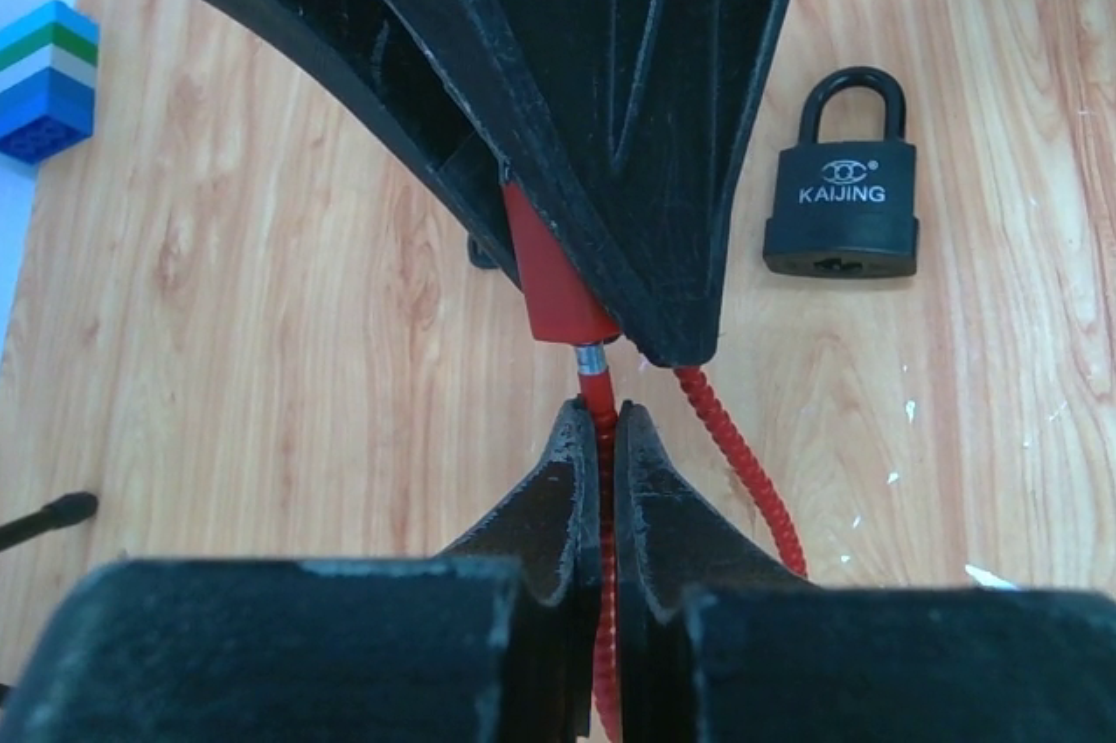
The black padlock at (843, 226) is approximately 5 centimeters in width.
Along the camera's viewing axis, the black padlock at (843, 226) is 28 centimeters out.
